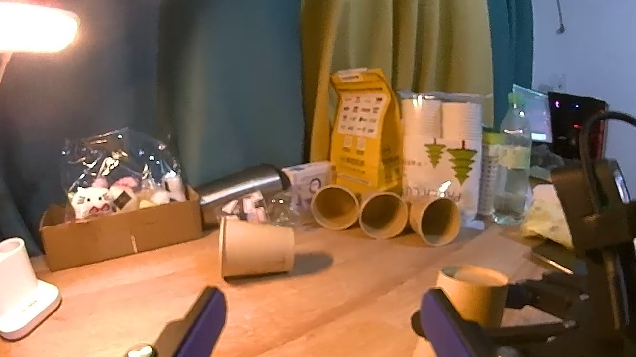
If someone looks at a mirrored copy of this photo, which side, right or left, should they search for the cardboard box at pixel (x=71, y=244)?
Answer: Right.
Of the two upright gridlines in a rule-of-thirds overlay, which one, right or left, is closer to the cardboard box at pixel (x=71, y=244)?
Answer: Left.
